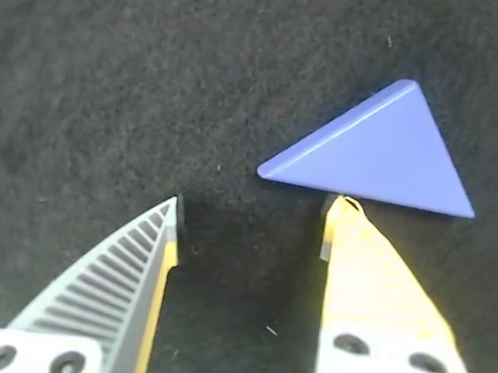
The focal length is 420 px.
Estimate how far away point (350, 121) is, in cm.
11.6
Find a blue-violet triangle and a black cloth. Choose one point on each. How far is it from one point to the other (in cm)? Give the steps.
Blue-violet triangle: at (373, 152), depth ≈ 11.7 cm
Black cloth: at (58, 42), depth ≈ 10.8 cm
Gap across the image ≈ 9.0 cm
Depth gap = 11.7 - 10.8 = 0.9 cm
Straight-line distance = √(gap across the image² + depth gap²) = √(9.0² + 0.9²) = 9.0 cm
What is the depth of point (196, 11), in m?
0.109
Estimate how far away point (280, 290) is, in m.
0.133
